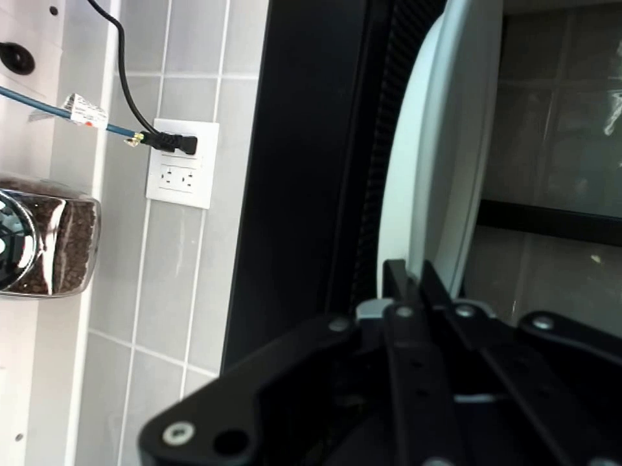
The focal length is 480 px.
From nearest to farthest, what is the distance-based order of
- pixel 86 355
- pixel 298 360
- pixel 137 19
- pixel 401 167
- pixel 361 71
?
pixel 298 360 → pixel 401 167 → pixel 361 71 → pixel 137 19 → pixel 86 355

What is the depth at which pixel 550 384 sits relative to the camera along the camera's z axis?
8.9 centimetres

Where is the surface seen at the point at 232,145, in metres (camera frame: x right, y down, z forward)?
(-0.105, -0.117, 0.640)

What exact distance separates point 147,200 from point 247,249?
0.541m

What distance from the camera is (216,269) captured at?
655 mm

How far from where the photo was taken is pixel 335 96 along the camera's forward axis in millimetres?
192

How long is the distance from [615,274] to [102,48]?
2.429 ft

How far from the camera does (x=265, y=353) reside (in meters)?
0.109

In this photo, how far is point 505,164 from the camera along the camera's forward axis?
0.469 metres

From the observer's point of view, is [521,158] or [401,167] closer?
[401,167]

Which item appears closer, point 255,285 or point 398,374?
point 398,374

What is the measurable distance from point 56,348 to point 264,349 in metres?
0.807

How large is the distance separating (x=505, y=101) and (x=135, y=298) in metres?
0.572

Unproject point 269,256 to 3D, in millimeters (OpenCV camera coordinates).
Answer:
(-18, 10, 207)

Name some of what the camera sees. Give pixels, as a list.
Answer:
- cable tag (86,112)

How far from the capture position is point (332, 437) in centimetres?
11.4

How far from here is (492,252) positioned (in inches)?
18.74

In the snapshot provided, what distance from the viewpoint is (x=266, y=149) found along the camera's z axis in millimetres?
208
